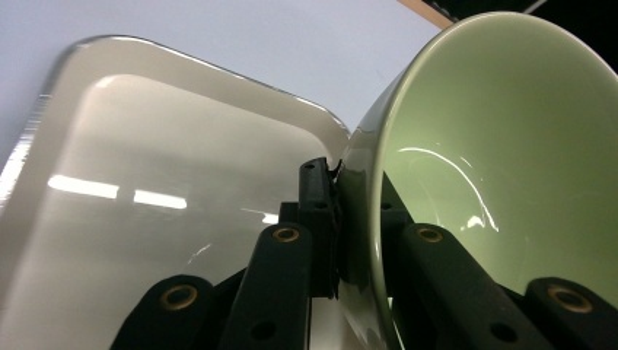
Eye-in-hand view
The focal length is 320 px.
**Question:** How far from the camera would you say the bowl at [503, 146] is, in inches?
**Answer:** 6.5 inches

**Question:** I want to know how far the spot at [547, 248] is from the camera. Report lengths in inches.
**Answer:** 6.3 inches

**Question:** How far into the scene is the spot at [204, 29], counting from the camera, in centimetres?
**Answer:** 19.6 centimetres

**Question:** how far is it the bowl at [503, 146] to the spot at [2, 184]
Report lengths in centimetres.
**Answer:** 20.8 centimetres

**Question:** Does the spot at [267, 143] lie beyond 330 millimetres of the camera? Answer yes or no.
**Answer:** no

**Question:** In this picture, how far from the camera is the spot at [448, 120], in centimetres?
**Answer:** 15.7 centimetres

